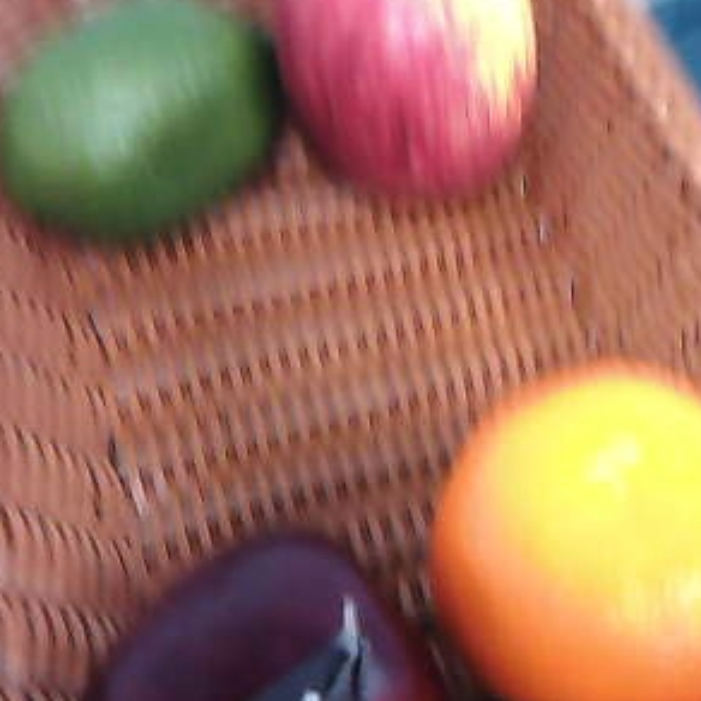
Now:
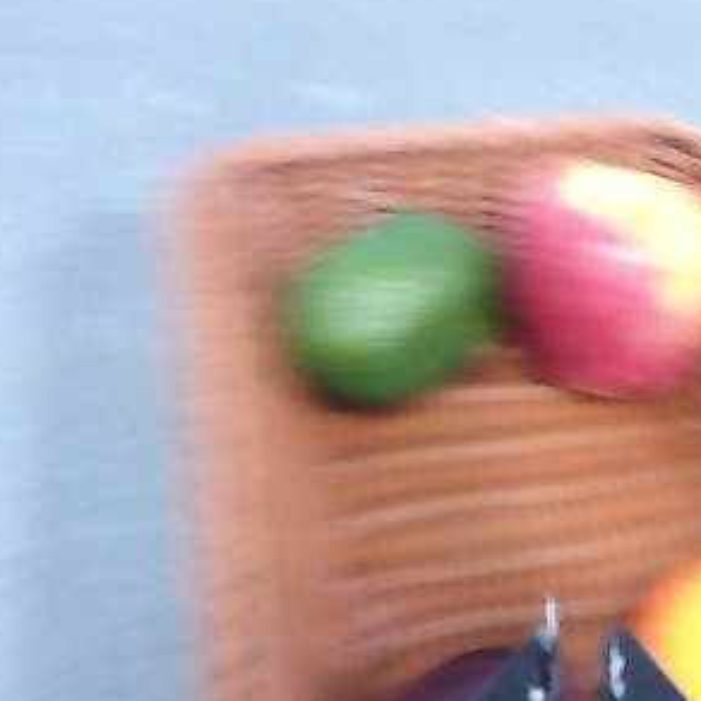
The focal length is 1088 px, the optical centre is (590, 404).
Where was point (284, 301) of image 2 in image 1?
out of view
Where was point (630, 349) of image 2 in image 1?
[424, 143]
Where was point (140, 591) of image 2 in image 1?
out of view
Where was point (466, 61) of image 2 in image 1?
out of view
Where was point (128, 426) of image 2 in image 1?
out of view
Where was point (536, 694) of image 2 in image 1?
on the gripper
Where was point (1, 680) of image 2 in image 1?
out of view
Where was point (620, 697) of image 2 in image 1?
on the gripper
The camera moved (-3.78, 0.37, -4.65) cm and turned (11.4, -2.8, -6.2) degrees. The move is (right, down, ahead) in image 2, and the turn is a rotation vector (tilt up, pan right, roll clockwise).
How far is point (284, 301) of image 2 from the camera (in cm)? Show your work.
Same point in image 1: out of view, so can't triangulate
Estimated depth ~ 35.9 cm
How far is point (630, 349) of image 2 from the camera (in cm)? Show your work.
Same point in image 1: (424, 143)
Lens distortion: small
With the camera's turn undone = (424, 143) rotated by (-11.4, 2.8, 6.2) degrees = (499, 352)
Shift in x = 499 - 630 = -131 px
Pixels from centre = 499 - 590 = -91 px
Depth = (focal length * move right - pixels from centre * move ahead) / shift = (1088 * (-3.78) - (-91) * (-4.65)) / (-131) = (-4112.64 - 423.15) / (-131) = -4535.79 / (-131) = 34.6 cm
